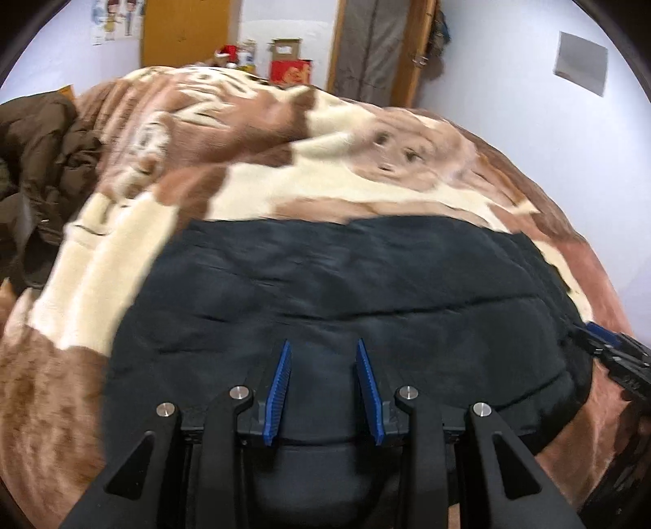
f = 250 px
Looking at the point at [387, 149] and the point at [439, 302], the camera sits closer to the point at [439, 302].
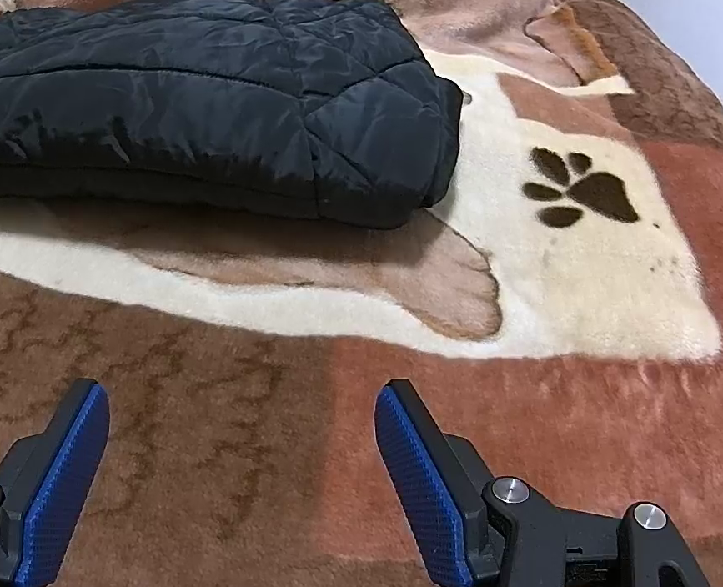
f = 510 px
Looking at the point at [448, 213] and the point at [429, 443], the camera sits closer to the point at [429, 443].
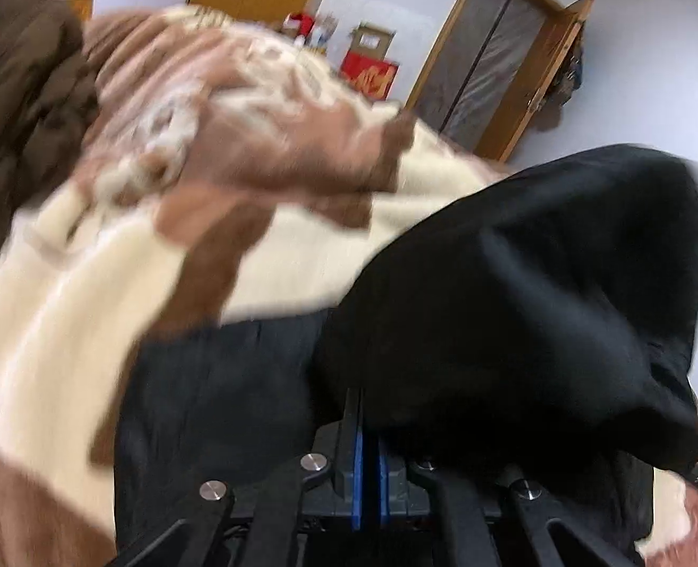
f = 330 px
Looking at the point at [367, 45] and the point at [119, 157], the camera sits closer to the point at [119, 157].
